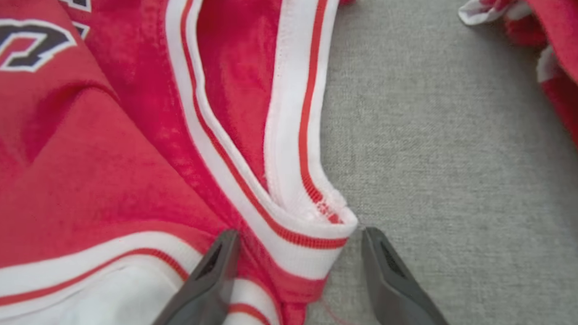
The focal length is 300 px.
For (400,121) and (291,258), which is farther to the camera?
(400,121)

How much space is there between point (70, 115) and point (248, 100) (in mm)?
63

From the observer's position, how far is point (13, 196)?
99mm

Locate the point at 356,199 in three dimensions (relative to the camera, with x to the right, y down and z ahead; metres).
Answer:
(0.022, 0.012, 0.100)

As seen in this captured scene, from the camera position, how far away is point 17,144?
4.15 inches

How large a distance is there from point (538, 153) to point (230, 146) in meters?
0.110

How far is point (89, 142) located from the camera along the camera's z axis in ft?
0.347

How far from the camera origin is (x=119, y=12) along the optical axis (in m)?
0.145

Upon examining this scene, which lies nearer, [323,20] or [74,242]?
[74,242]

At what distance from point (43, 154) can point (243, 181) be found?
0.070 meters

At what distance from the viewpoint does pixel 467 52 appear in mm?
133

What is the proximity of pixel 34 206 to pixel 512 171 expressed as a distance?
0.529ft

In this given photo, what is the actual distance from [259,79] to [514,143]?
99 mm

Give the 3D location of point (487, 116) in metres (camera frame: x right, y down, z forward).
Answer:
(0.075, -0.017, 0.115)

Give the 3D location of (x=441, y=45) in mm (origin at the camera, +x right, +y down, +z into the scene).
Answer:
(68, -52, 137)

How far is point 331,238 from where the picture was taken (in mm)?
85

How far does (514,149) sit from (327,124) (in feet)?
0.222

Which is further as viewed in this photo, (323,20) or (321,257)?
(323,20)

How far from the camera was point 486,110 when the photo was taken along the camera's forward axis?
0.116 m

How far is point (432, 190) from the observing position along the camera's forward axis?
0.329ft

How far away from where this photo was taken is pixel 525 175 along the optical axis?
101 millimetres
